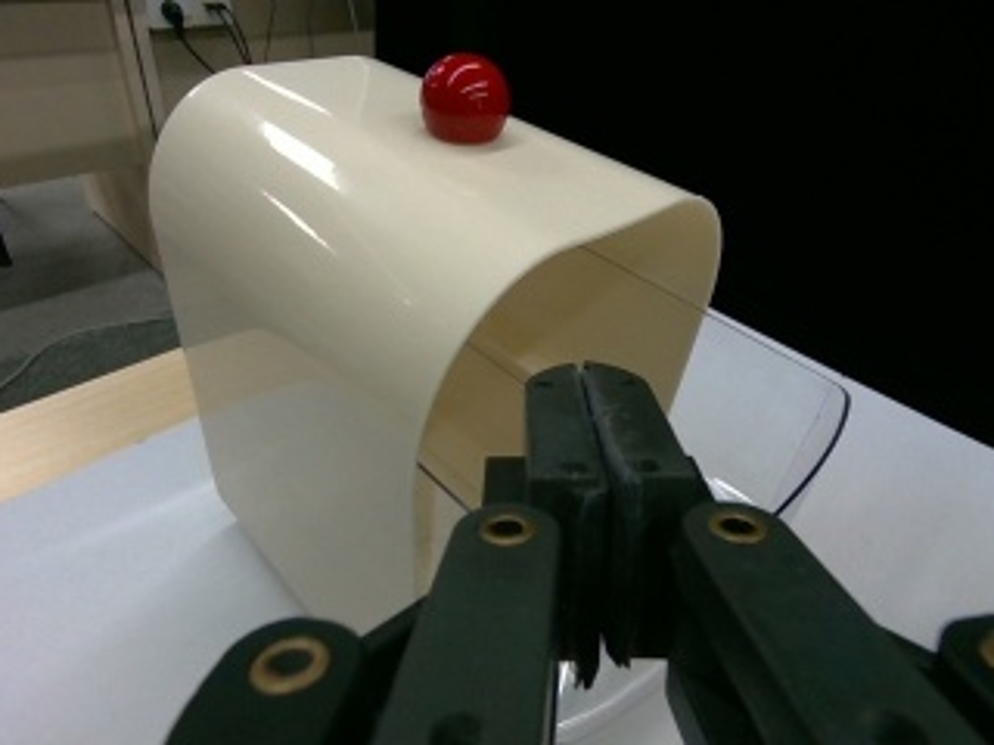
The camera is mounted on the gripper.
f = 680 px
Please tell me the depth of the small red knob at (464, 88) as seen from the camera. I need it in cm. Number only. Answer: 18.5
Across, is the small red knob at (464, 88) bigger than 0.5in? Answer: Yes
